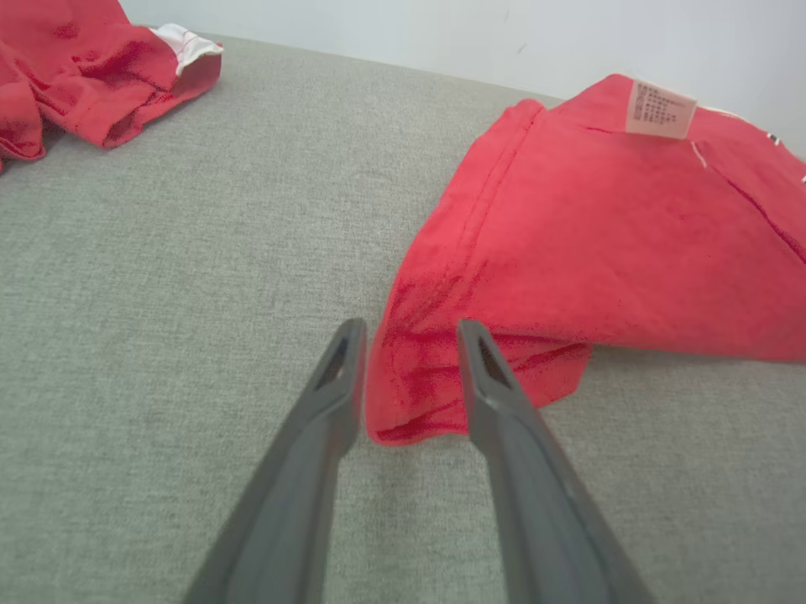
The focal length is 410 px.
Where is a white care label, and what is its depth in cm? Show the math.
Position in the image: (659, 107)
Endpoints: (629, 105), (691, 117)
Apparent size = √((691 - 629)² + (117 - 105)²) = 63 px
True size ≈ 2.8 cm
Depth = focal length · true size / apparent size = 410 · 2.8 / 63 = 18.2 cm
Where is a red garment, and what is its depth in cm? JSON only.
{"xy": [599, 240], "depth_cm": 15.7}
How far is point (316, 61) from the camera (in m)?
0.338
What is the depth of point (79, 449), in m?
0.122
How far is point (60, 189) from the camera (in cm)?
17.9
